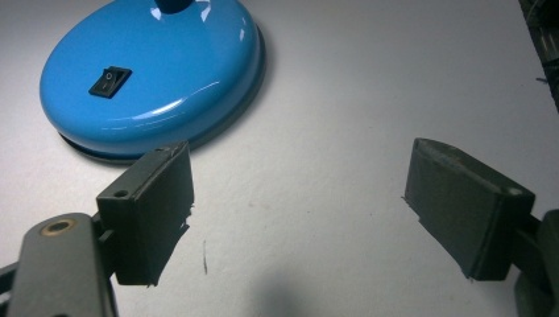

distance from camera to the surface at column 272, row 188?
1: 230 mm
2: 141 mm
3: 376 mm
2: 141 mm

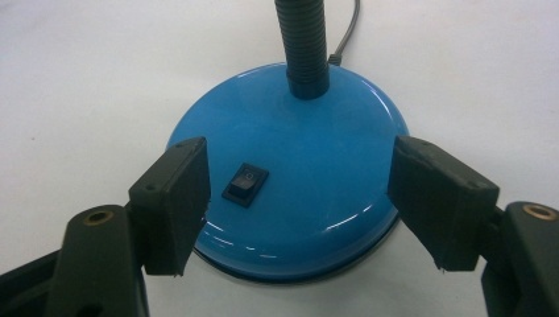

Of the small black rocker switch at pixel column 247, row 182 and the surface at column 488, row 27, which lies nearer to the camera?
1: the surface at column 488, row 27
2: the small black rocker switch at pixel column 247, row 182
2: the small black rocker switch at pixel column 247, row 182

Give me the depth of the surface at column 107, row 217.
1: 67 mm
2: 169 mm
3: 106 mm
1: 67 mm

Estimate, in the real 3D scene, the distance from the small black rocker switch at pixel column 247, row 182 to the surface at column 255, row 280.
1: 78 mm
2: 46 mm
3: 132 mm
2: 46 mm

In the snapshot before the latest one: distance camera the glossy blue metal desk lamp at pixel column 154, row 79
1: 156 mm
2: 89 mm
1: 156 mm

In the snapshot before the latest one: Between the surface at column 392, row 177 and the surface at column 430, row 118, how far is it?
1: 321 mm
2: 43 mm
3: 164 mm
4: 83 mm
2: 43 mm

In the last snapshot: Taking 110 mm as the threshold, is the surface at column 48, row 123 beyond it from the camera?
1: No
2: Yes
2: Yes

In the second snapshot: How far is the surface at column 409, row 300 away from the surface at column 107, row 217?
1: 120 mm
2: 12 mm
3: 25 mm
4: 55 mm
1: 120 mm

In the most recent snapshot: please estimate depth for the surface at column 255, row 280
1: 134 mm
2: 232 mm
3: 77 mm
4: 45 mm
1: 134 mm

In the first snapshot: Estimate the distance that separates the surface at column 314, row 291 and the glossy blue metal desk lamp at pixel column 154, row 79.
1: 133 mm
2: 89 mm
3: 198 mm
1: 133 mm

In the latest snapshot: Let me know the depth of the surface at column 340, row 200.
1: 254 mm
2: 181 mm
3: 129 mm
3: 129 mm

